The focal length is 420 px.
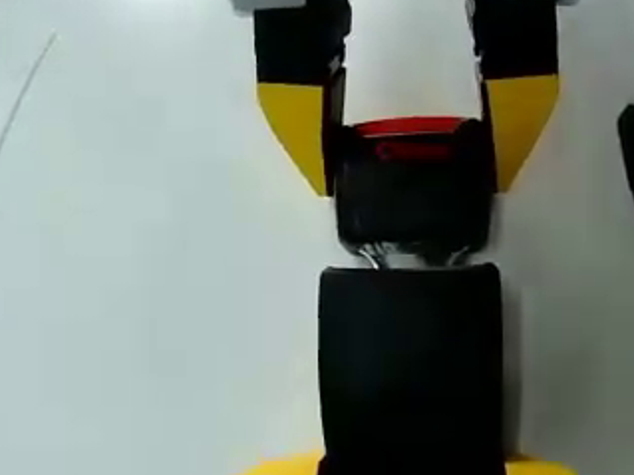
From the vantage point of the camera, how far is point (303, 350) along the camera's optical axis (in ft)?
0.452

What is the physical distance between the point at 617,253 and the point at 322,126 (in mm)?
106

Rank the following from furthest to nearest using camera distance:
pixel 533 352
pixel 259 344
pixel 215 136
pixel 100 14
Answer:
pixel 100 14 > pixel 215 136 > pixel 259 344 > pixel 533 352

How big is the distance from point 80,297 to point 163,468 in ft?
0.291

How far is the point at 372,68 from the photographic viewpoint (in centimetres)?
16.9

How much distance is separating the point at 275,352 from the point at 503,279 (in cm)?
8.1

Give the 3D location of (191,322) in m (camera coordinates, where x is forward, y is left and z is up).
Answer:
(0.154, 0.049, -0.032)

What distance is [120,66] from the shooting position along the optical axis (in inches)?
9.13

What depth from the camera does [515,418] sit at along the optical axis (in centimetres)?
11.0

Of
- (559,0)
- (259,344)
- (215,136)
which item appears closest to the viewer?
(559,0)

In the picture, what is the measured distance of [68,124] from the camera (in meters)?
0.231

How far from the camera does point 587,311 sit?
113 mm

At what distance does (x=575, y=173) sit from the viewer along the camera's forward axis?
0.421 ft

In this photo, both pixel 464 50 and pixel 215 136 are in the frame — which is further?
pixel 215 136

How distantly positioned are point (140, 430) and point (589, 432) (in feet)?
0.540

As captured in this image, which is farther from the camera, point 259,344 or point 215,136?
point 215,136

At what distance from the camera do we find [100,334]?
168 millimetres

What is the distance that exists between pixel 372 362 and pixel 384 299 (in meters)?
0.016

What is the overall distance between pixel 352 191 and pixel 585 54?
0.123 metres

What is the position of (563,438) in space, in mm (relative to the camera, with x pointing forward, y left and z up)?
(102, -73, -63)

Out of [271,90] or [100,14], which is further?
[100,14]

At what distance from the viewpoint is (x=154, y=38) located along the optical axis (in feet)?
0.757

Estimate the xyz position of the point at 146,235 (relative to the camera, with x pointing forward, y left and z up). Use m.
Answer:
(0.176, 0.076, 0.001)
